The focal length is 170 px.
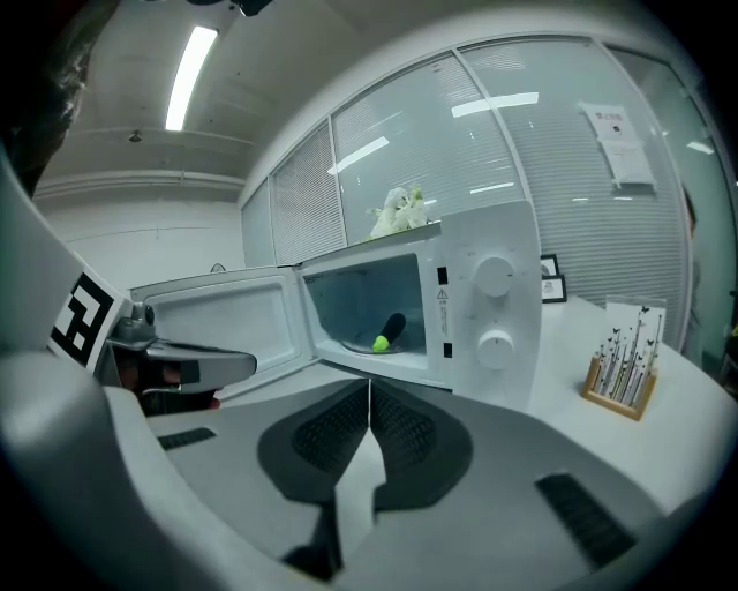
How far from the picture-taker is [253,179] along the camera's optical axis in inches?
76.31

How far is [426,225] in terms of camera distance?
214 millimetres

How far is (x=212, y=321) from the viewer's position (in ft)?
0.878

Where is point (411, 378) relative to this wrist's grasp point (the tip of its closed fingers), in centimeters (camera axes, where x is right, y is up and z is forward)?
(7.6, -8.6, 15.9)

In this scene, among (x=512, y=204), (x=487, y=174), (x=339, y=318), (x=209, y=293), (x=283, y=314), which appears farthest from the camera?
(x=487, y=174)

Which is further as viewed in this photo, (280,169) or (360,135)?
(280,169)

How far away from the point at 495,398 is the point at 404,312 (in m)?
0.403

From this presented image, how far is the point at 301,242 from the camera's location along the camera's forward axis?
149.2 cm

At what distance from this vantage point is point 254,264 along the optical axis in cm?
220.1

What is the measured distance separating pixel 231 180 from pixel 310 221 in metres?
2.051

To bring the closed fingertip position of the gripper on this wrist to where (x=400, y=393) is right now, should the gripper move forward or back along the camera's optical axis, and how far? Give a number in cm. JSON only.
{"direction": "back", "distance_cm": 2.1}

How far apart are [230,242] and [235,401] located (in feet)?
9.729

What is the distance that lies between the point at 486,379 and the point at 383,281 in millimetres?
443

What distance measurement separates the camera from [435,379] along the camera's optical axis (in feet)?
0.790

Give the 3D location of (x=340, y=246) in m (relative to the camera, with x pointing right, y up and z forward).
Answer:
(-0.206, 0.343, 1.235)

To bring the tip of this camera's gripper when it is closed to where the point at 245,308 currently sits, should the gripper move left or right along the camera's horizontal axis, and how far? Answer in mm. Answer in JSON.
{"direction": "left", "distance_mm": 250}

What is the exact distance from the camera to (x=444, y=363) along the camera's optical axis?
9.02 inches

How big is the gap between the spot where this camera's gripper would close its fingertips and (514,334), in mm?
160

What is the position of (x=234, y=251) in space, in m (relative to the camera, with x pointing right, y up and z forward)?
(-2.131, 0.674, 2.325)

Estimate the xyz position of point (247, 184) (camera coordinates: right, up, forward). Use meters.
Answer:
(-1.846, 1.660, 2.068)

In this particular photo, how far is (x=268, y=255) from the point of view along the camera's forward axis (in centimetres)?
189.8

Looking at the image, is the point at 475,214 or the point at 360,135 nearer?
the point at 475,214

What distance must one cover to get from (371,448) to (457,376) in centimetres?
13.7

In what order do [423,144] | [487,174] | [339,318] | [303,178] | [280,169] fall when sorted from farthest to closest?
[280,169] > [303,178] > [423,144] > [487,174] > [339,318]

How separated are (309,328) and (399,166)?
1.012 metres

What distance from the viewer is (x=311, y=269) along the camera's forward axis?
14.52 inches

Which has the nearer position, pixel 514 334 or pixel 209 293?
pixel 514 334
